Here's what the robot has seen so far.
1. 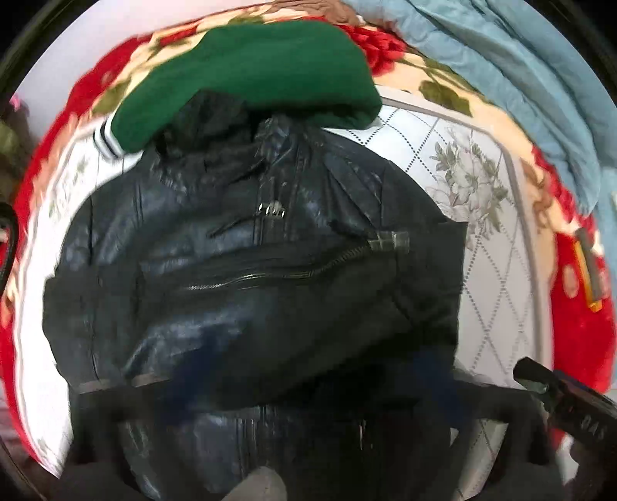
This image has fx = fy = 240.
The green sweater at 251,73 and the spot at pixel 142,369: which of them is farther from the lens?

The green sweater at 251,73.

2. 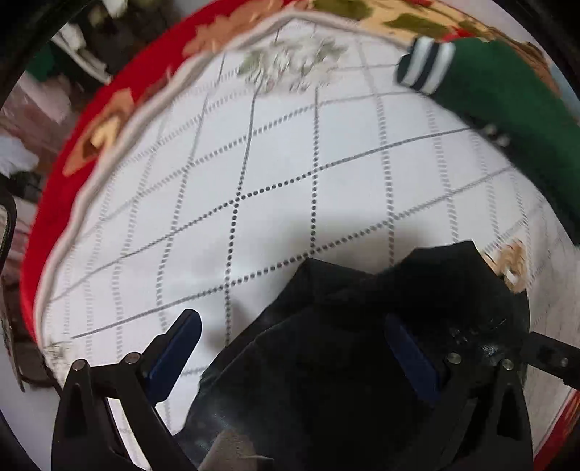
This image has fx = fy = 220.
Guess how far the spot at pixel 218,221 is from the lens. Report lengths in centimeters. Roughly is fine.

16 cm.

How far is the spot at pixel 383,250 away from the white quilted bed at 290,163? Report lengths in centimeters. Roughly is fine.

9 cm.

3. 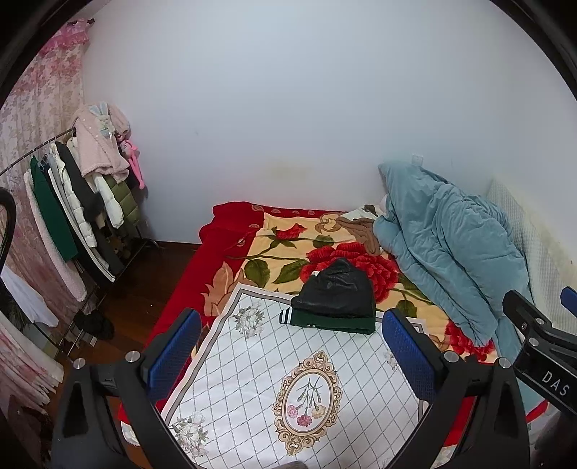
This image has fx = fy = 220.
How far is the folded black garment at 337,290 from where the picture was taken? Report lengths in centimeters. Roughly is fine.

80 cm.

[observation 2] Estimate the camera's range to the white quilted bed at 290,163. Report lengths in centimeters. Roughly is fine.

16 cm.

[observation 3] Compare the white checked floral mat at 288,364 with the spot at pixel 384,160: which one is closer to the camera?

The white checked floral mat at 288,364.

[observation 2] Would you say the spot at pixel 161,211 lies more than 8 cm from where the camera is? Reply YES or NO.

YES.

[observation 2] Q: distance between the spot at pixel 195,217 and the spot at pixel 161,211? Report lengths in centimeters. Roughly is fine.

4 cm.

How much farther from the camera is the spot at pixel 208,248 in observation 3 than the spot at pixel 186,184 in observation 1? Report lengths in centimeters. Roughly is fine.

93 cm.

